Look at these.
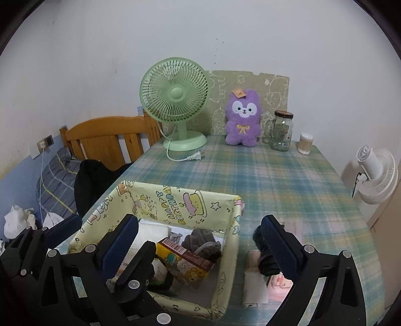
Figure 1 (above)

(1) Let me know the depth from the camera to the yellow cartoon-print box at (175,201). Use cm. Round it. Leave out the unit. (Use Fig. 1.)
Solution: 23
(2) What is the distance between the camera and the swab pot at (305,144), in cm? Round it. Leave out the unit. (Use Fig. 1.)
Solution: 47
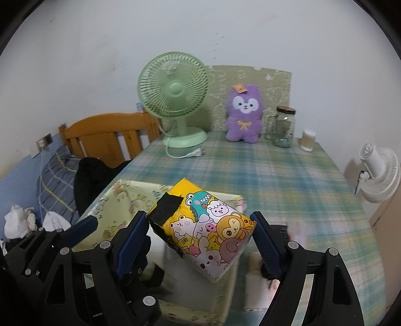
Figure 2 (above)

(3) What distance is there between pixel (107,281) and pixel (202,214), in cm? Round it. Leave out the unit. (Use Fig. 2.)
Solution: 8
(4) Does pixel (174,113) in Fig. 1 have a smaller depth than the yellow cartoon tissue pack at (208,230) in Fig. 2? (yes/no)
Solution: No.
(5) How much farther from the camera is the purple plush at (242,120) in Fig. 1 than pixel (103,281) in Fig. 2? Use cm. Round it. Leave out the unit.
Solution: 47
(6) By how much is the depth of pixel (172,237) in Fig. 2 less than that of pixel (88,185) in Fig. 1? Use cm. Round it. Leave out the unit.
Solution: 53
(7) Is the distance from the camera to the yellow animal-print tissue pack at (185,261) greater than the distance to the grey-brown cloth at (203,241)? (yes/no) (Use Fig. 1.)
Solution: No.
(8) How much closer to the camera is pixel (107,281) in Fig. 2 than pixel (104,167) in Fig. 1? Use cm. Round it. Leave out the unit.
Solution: 71
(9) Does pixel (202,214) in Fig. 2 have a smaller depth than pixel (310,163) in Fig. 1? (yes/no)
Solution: Yes.
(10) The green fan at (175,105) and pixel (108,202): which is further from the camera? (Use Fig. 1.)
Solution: green fan at (175,105)
